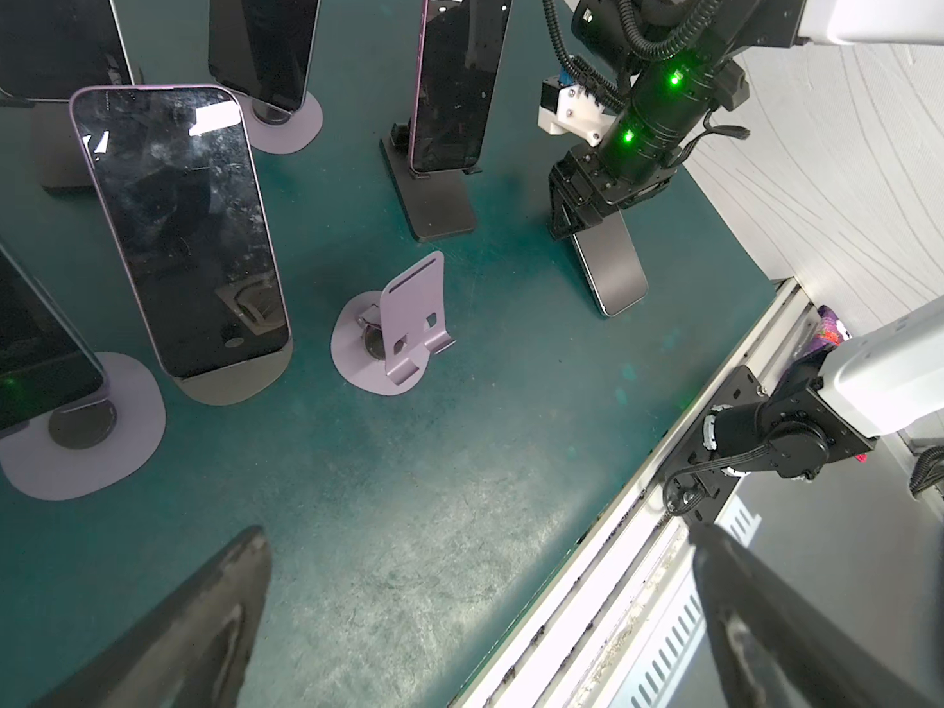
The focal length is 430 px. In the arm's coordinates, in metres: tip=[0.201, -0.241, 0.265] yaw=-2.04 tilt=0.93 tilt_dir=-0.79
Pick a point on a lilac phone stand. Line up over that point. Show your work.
Lilac phone stand: at (391, 332)
Where the gripper would land: (335, 519)
Gap right in the picture ~ 0.014 m
Gap up in the picture ~ 0.110 m
Picture right, in the arm's axes = (cos(yaw), sin(yaw)) = (cos(-2.04), sin(-2.04)) = (-0.452, -0.892)
Picture up, in the arm's axes = (-sin(yaw), cos(yaw)) = (0.892, -0.452)
Move = gap right * picture right + gap up * picture up = 0.014 * (-0.452, -0.892) + 0.110 * (0.892, -0.452) = (0.092, -0.062) m
New position = tip + move = (0.201, -0.241) + (0.092, -0.062) = (0.293, -0.303) m
Length of the move = sqrt(0.092**2 + (-0.062)**2) = 0.111 m
Lined up already (within 0.02 m)? 0.111 >= 0.02, so no
